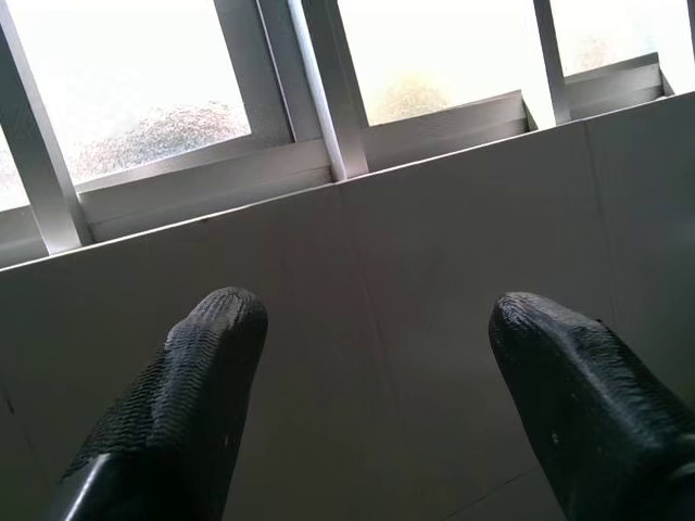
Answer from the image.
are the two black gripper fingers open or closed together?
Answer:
they're open, with a wide gap between them.
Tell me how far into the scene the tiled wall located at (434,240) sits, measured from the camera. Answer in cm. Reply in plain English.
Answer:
28.5 cm or so.
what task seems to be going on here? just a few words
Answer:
no clear task, nothing being handled
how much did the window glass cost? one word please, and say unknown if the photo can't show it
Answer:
unknown
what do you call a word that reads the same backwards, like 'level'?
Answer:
it's a palindrome
